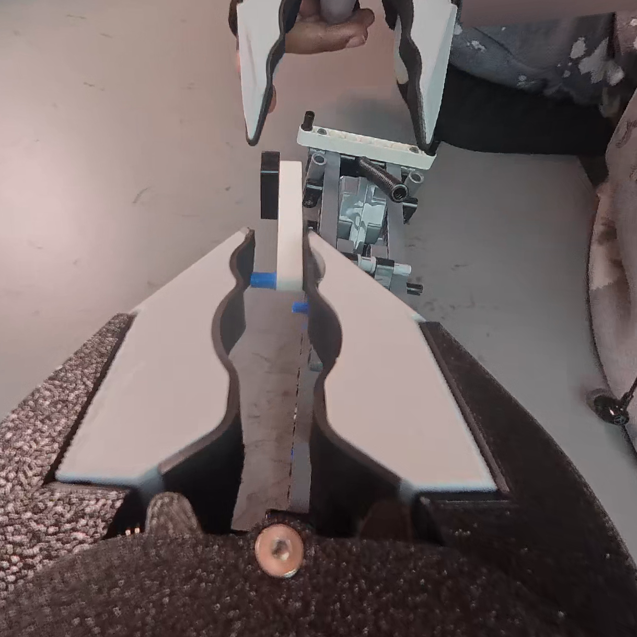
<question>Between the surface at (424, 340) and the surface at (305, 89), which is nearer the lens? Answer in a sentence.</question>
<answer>The surface at (424, 340) is in front.</answer>
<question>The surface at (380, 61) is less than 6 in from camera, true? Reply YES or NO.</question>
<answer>NO.</answer>
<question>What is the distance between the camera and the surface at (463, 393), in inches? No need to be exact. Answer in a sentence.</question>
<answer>Its depth is about 3 in.</answer>
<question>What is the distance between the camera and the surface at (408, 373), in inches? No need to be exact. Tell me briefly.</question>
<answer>3 in or so.</answer>
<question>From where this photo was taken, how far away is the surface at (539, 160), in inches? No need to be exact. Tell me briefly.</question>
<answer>13 in from the camera.</answer>
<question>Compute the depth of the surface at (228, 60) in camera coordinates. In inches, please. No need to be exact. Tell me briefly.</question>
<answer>13 in, roughly.</answer>
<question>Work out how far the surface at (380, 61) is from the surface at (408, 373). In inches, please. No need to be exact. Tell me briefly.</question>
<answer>Roughly 15 in.</answer>
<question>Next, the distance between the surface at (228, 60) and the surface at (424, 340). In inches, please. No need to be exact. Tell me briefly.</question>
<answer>About 13 in.</answer>
